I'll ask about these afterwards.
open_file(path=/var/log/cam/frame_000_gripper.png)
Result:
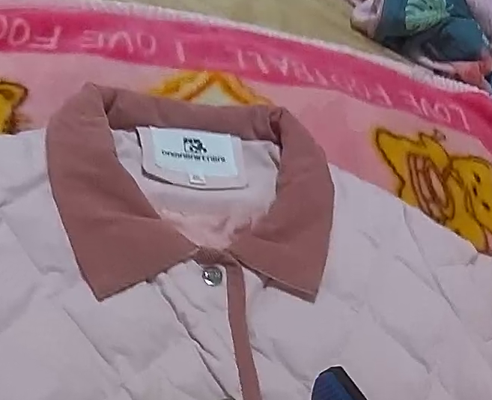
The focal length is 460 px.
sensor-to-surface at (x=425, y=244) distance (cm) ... 40
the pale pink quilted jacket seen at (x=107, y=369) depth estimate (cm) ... 25
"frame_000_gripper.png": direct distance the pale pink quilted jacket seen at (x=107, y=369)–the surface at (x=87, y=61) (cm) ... 35
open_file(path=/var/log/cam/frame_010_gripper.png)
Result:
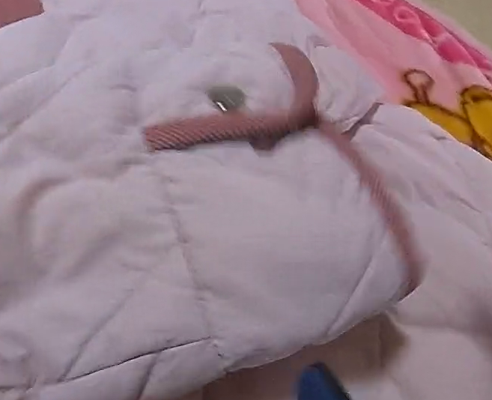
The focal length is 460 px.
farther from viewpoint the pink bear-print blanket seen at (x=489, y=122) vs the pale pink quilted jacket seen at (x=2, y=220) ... pink bear-print blanket
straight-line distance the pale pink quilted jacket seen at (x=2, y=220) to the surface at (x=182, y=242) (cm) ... 6
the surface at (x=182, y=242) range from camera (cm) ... 14
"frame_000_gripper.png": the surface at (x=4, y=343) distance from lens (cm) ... 23
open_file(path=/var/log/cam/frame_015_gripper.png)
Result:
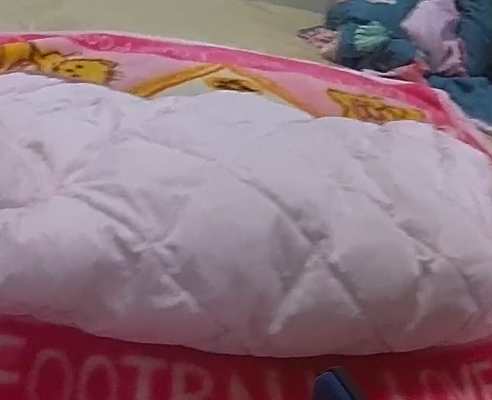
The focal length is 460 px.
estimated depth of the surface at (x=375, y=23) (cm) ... 111
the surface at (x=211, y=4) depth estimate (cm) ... 161
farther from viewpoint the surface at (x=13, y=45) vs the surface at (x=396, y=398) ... surface at (x=13, y=45)
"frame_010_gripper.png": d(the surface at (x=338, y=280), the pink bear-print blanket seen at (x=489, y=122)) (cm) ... 29
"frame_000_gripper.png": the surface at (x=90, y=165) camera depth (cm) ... 32
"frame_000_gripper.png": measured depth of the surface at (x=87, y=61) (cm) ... 47
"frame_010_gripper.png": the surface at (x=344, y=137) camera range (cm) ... 18
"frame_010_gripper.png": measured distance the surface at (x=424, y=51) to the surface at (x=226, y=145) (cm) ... 35
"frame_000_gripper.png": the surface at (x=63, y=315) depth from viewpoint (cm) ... 26
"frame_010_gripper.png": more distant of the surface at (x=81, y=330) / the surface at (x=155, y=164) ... surface at (x=155, y=164)
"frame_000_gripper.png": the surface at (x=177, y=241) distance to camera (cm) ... 31
